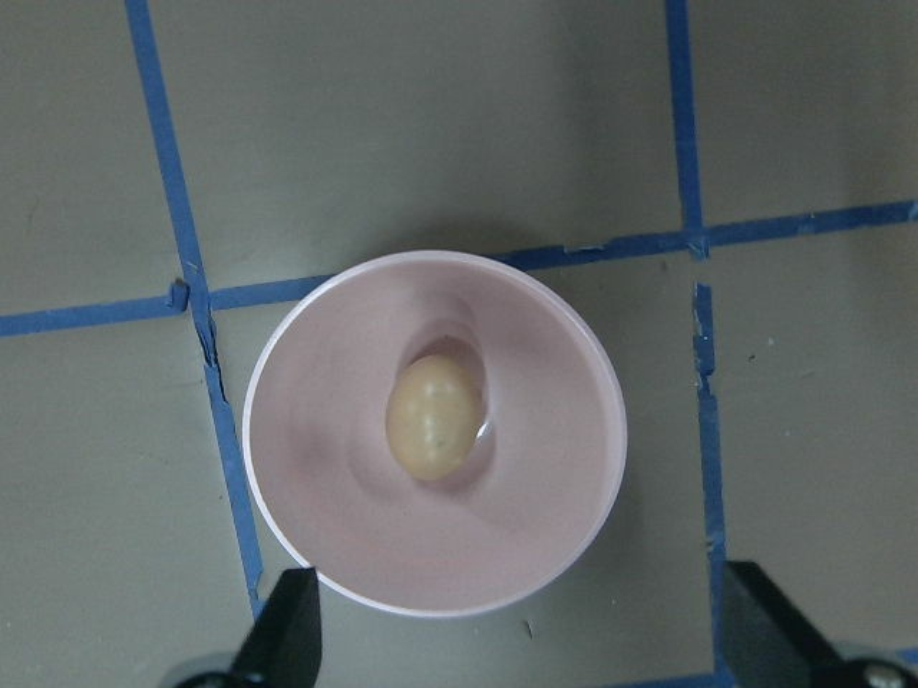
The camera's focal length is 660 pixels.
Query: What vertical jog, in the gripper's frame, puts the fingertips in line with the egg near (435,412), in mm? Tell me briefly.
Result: 15 millimetres up in the wrist view.
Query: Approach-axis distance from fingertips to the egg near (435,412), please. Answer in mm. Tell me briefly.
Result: Roughly 132 millimetres.
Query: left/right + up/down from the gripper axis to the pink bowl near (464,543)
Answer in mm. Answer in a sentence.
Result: It's 12 millimetres to the left and 48 millimetres down.
